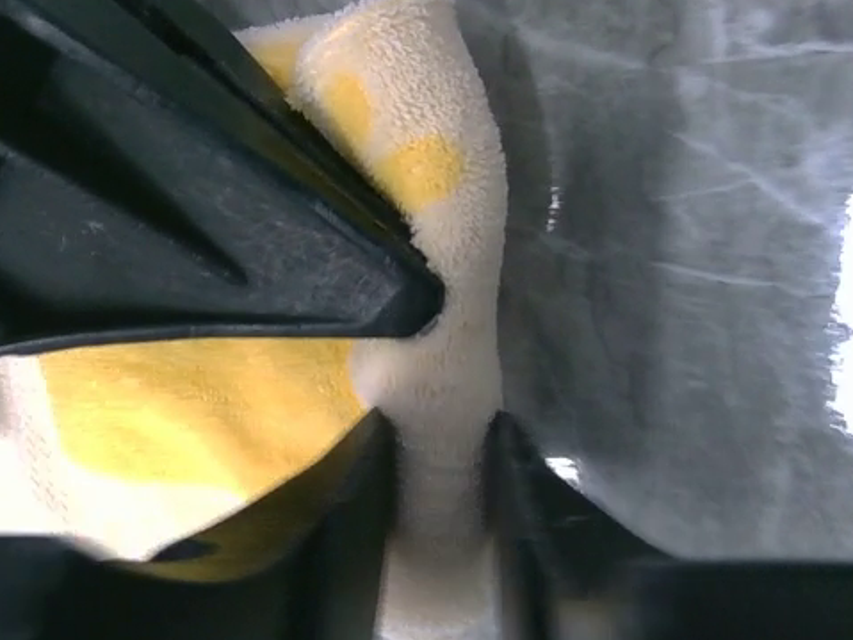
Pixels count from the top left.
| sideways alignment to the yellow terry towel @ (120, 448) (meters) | left: 0.081 |
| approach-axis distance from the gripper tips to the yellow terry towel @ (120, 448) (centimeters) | 0.6 |
